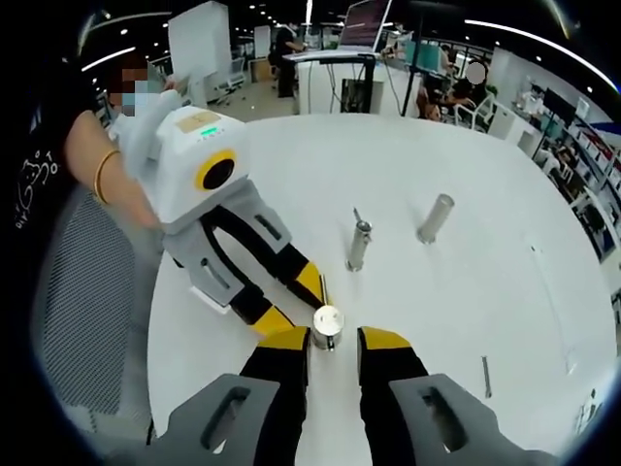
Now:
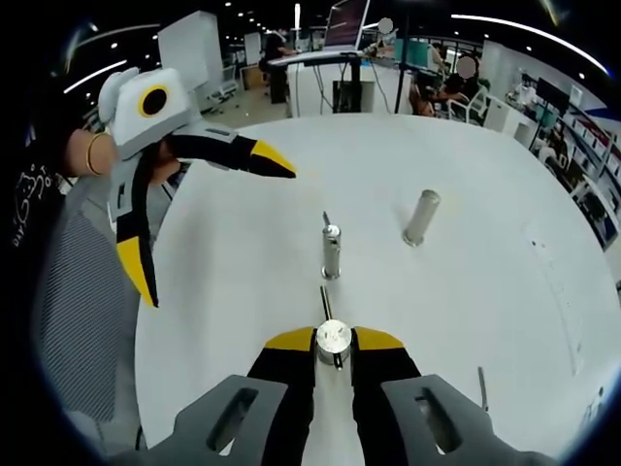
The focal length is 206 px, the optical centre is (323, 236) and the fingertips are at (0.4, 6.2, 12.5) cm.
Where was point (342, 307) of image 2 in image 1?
[361, 297]
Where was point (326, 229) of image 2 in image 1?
[360, 224]
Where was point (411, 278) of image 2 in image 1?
[424, 273]
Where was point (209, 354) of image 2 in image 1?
[219, 345]
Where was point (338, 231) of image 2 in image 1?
[369, 226]
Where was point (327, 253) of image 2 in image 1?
[355, 246]
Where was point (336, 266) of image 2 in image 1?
[360, 259]
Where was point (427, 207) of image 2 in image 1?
[442, 210]
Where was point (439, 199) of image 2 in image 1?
[452, 203]
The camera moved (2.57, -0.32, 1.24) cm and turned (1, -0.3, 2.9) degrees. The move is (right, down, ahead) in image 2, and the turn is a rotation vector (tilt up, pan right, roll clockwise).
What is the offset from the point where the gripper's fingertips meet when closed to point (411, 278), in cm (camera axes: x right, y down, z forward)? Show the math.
Match in image 1: (424, 273)
Lens distortion: too large to triangulate
Estimated depth: about 19.2 cm
Right of the camera: about 8.9 cm
Down from the camera: about 4.2 cm
Offset = (right, down, depth) - fingertips = (8.9, 4.2, 19.2) - (0.4, 6.2, 12.5) = (8.5, -2.0, 6.7) cm
Between the fingers? no
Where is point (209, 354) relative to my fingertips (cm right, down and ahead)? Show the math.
Match in image 1: (219, 345)
Lens distortion: too large to triangulate
Estimated depth: about 14.5 cm
Right of the camera: about -10.6 cm
Down from the camera: about 10.9 cm
Offset = (right, down, depth) - fingertips = (-10.6, 10.9, 14.5) - (0.4, 6.2, 12.5) = (-11.0, 4.7, 2.0) cm
Between the fingers? no
